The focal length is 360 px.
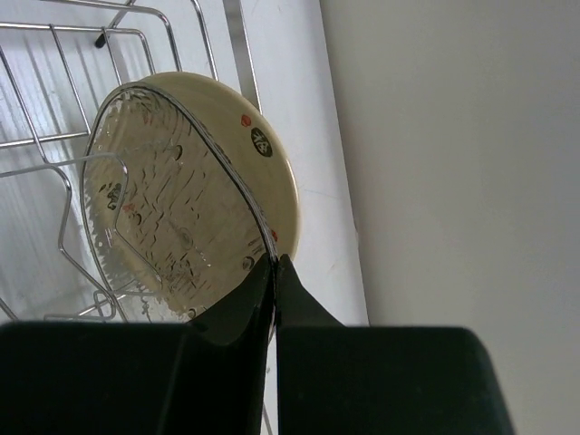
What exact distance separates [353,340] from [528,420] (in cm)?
59.3

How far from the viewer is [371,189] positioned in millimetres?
501

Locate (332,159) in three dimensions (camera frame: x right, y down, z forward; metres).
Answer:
(0.056, -0.085, 0.477)

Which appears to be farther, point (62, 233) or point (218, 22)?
point (218, 22)

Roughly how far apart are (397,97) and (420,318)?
0.315 m

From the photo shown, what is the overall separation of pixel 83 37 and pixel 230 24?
0.114 meters

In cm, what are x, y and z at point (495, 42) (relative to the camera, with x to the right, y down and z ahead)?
(20.4, -18.0, 35.0)

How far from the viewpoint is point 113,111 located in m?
0.197

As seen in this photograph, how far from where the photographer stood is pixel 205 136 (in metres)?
0.165

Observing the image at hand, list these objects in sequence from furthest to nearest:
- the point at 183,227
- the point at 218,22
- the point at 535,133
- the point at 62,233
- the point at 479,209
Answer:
the point at 479,209
the point at 535,133
the point at 218,22
the point at 62,233
the point at 183,227

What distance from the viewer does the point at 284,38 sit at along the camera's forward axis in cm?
39.8

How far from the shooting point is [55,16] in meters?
0.231

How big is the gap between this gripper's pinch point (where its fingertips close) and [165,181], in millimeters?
84

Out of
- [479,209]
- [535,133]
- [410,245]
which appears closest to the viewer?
[535,133]

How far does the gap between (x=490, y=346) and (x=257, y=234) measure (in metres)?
0.445

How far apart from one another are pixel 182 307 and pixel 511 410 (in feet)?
1.639

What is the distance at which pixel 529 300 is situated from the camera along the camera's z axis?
41.3 cm

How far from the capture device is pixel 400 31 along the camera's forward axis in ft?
1.323

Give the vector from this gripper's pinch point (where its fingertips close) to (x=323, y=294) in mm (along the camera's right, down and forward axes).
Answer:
(52, 80, 328)

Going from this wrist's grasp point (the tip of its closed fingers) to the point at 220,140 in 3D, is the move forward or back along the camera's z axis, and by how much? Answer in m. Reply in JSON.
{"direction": "forward", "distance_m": 0.045}

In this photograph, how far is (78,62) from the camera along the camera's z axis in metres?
0.241

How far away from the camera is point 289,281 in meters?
0.110

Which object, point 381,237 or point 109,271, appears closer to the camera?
point 109,271

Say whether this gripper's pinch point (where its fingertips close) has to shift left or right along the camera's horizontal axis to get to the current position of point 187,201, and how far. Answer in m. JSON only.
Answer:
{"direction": "left", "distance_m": 0.048}

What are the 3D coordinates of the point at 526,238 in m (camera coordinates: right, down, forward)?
(0.264, 0.018, 0.393)

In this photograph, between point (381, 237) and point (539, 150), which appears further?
point (381, 237)

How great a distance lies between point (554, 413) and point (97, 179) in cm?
57.1
